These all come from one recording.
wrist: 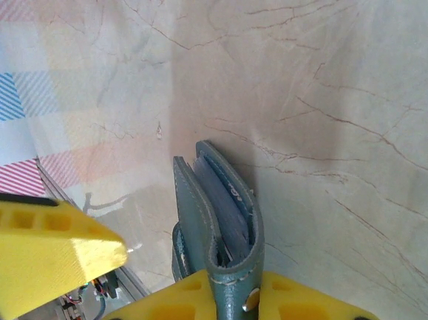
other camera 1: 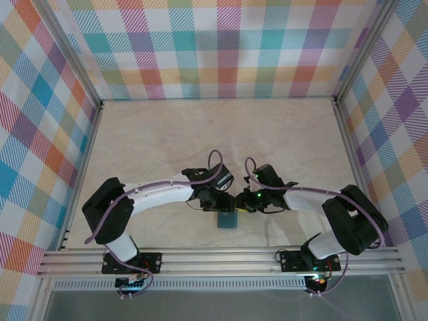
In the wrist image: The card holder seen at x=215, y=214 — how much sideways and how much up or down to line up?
0.7 cm to the left, then 2.4 cm up

